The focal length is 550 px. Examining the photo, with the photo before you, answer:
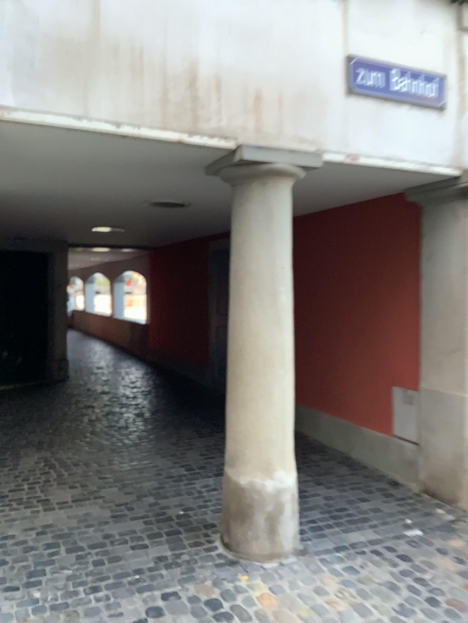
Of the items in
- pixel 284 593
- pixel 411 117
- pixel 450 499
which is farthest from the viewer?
pixel 450 499

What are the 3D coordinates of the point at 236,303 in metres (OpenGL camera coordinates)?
(0.01, 0.04, -3.02)

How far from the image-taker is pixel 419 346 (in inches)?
162

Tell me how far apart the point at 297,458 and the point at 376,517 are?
1.25 meters

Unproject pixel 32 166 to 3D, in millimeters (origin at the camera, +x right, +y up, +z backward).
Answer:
(-1157, 834, -3128)

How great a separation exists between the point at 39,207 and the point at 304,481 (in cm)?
307

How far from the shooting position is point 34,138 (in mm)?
2608

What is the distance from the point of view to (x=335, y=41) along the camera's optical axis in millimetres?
3058

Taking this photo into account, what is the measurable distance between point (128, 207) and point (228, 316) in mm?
2008

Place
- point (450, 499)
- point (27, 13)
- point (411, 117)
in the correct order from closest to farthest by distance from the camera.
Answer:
point (27, 13), point (411, 117), point (450, 499)

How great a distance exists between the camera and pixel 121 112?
8.38 ft

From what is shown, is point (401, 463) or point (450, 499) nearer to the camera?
point (450, 499)

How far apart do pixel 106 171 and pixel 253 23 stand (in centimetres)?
119

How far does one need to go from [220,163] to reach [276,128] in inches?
13.8

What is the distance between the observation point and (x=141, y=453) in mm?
4668

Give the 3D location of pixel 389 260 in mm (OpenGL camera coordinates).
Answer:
(1232, 408, -4366)

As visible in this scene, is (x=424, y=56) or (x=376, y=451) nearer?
(x=424, y=56)

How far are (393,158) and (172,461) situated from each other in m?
2.87

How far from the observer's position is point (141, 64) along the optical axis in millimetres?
2589

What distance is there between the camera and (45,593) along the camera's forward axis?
104 inches

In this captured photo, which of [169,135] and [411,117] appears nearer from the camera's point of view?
[169,135]

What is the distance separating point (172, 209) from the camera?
4.79 metres

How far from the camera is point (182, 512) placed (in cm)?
353
